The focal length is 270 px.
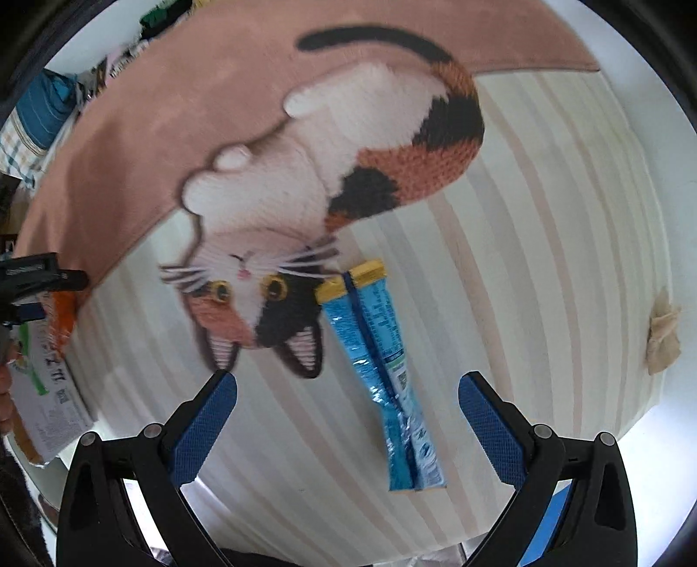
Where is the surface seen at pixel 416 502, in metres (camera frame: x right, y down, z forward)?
(0.068, 0.198, 0.195)

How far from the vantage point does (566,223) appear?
0.150 meters

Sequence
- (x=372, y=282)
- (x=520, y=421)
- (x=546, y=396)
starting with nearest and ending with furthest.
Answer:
1. (x=520, y=421)
2. (x=372, y=282)
3. (x=546, y=396)

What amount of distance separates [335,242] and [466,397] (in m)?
0.112

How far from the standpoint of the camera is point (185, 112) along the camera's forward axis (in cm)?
14.7

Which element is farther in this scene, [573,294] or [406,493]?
[406,493]

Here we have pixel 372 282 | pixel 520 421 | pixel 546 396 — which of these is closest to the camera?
pixel 520 421

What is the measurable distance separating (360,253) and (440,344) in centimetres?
8.0

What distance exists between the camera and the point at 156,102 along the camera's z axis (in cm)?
14.4

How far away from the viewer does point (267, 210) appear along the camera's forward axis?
0.158m

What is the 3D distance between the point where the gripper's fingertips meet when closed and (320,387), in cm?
5.6

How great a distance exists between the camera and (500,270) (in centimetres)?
15.8

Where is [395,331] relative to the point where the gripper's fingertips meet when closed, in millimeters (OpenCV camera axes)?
(27, -16, 20)

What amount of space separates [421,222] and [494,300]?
73 millimetres

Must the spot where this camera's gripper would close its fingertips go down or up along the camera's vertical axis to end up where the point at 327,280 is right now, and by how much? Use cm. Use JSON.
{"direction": "up", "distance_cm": 4.6}

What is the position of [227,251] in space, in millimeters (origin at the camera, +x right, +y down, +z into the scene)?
(-77, -29, 163)

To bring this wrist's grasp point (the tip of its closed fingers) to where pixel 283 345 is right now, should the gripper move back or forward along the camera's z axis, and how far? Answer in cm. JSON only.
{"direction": "forward", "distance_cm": 4.3}

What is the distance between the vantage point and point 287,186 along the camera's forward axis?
15.5 centimetres

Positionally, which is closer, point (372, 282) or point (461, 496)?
point (372, 282)

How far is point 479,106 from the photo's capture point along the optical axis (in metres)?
0.138

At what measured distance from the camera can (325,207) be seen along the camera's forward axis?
0.513 feet

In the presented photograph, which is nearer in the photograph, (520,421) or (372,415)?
(520,421)

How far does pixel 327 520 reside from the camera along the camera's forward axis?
204mm

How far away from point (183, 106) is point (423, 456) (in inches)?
12.18

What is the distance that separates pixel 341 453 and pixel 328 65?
0.290m

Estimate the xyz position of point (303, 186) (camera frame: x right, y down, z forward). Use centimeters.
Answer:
(-2.6, -6.8, 15.4)

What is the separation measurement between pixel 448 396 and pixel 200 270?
19.7cm
